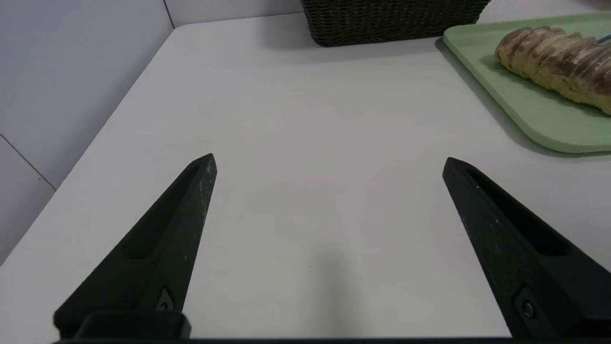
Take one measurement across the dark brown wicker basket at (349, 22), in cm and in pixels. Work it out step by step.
Real span ≈ 23.2 cm
Edges: (308, 23), (472, 23)
Span in pixels = 472 - 308 = 164 px
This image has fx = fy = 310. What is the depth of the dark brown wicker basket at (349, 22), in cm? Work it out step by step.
Depth = focal length × real span / span in pixels = 310 × 23.2 / 164 = 43.9 cm
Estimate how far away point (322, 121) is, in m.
0.316
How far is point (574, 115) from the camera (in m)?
0.288
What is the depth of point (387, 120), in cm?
30.9
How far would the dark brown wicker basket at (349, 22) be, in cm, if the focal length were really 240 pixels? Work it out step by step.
Depth = focal length × real span / span in pixels = 240 × 23.2 / 164 = 34.0 cm
